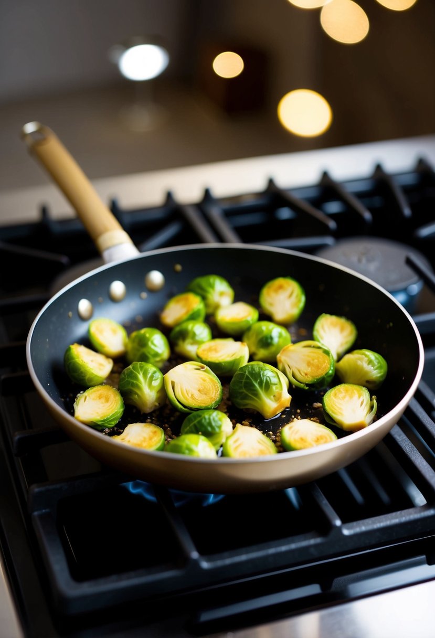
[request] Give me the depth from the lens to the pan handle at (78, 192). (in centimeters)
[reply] 83.0 centimeters.
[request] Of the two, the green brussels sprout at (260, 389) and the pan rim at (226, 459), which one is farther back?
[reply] The green brussels sprout.
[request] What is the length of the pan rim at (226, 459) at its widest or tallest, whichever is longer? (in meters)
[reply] 0.249 meters.
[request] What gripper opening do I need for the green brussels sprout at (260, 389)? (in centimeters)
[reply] 4.3 centimeters.
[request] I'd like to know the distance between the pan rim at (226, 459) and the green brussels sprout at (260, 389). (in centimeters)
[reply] 10.0 centimeters.
